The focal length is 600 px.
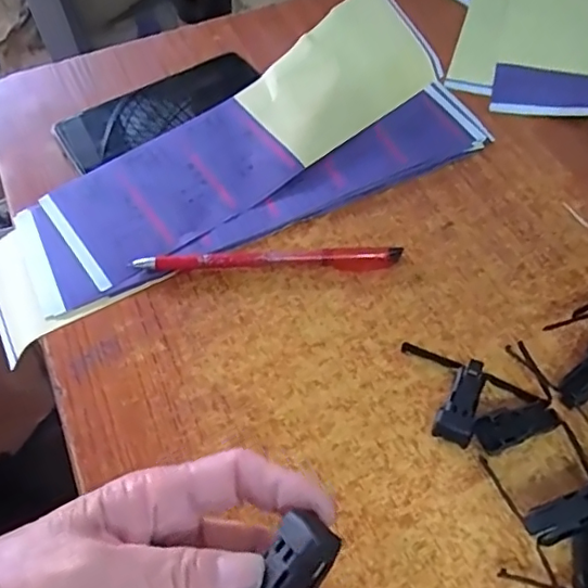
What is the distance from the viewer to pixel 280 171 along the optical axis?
1.441 feet

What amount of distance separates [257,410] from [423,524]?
10.9 cm

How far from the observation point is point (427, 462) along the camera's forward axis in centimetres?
32.8

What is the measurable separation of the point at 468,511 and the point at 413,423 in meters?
0.053

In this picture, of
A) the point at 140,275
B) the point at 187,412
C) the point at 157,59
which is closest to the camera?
the point at 187,412

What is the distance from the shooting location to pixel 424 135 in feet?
1.498

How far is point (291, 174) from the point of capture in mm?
438

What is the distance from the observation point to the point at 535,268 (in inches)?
15.57

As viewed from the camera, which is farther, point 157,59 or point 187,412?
point 157,59

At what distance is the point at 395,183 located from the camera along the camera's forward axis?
440 mm

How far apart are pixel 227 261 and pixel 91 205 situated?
0.117m

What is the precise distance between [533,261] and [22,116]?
409mm

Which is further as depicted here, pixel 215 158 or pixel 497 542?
pixel 215 158

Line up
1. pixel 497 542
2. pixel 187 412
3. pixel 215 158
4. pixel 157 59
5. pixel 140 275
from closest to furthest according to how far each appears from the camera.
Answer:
pixel 497 542 → pixel 187 412 → pixel 140 275 → pixel 215 158 → pixel 157 59

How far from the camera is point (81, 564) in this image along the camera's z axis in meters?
0.190

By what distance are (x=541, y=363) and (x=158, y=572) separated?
0.255 metres

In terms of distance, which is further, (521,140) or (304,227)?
(521,140)

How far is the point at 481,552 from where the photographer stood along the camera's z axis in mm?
302

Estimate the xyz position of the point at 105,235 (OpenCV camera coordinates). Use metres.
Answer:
(-0.132, -0.041, 0.423)

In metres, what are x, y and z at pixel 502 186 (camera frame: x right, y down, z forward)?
(0.152, -0.079, 0.441)

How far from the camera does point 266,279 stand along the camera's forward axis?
0.397 meters

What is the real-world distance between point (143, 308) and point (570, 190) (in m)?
0.308

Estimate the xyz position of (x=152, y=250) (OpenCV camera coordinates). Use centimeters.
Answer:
(-9.5, -3.0, 40.7)
